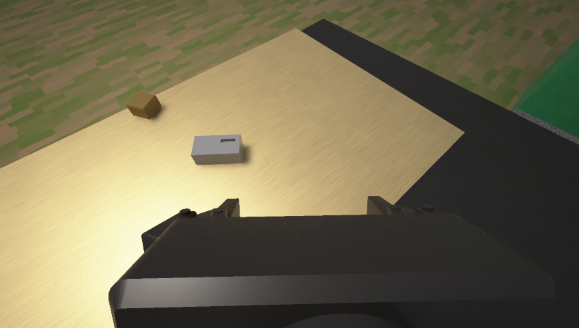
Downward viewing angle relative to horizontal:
57 deg
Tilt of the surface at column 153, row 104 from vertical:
1 deg
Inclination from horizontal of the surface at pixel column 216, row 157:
88 deg
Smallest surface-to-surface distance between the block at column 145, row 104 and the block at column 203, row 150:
10.7 cm
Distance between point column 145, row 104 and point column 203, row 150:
14.3 cm
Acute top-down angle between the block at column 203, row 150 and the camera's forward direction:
87 deg
